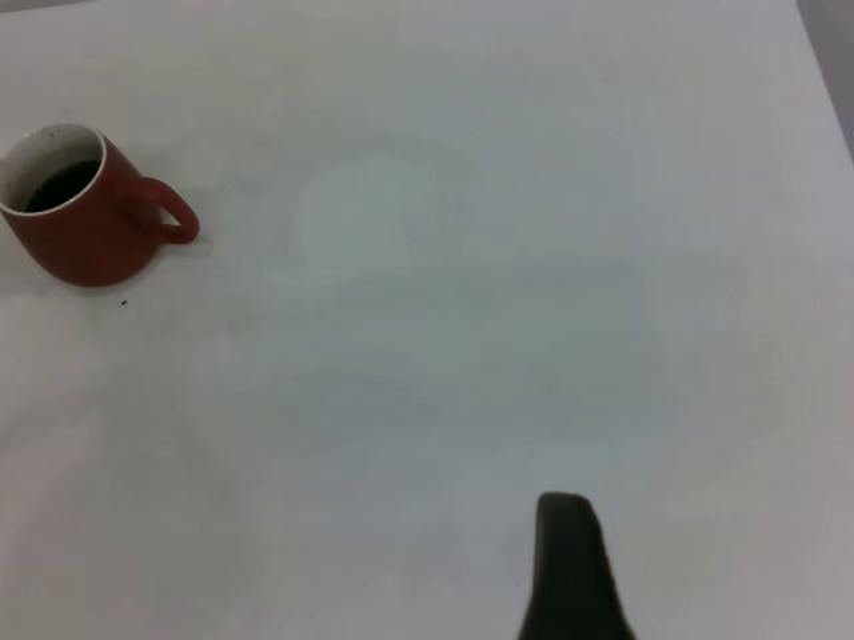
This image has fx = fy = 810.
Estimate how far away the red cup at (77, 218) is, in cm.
56.8
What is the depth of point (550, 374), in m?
0.53
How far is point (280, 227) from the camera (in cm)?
61.0
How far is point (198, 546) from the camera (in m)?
0.50
